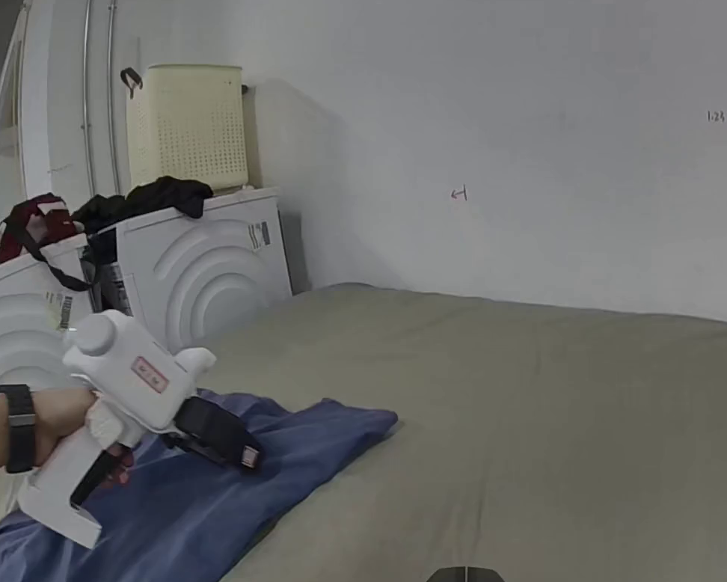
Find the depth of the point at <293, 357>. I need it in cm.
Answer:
~78.8 centimetres
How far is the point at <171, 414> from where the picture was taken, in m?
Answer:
~0.371 metres
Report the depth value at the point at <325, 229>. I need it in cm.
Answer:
~146.9 centimetres
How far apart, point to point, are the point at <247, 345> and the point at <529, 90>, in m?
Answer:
~0.878 metres
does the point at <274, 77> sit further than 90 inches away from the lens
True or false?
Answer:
false
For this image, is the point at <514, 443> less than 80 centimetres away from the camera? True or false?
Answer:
true
